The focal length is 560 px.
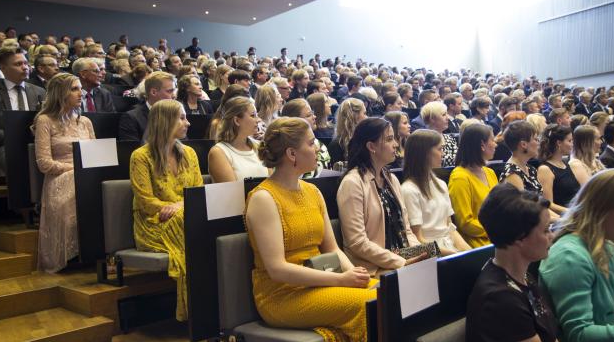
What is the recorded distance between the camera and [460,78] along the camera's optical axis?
44.0 feet

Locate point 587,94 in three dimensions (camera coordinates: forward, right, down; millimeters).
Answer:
(10417, 5183, -1413)

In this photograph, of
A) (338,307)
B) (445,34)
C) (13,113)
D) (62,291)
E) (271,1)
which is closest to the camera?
(338,307)

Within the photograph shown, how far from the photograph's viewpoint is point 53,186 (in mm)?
3292

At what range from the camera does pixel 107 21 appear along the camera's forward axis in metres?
15.9

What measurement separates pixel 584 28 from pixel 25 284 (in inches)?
729

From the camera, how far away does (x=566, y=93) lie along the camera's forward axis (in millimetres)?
12120

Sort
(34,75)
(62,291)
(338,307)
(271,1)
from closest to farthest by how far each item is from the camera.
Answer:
(338,307) → (62,291) → (34,75) → (271,1)

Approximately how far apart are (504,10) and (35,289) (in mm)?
21110

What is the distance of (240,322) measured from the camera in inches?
83.4

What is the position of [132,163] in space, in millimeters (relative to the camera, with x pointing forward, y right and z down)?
(2917, -902, -39)

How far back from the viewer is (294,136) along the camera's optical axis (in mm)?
2180

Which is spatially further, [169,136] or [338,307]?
[169,136]

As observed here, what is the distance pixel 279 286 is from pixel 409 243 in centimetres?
91

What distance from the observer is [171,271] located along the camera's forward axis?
107 inches

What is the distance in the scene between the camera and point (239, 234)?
7.05 feet

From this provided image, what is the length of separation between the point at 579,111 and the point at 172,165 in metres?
8.50

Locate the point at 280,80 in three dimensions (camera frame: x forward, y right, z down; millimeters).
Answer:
(6047, -284, -970)

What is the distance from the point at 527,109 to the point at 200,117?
4779 millimetres

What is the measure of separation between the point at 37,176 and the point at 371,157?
2.12 meters

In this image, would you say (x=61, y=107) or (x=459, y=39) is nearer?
(x=61, y=107)

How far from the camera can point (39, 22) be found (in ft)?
48.7

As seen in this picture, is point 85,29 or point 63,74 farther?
point 85,29
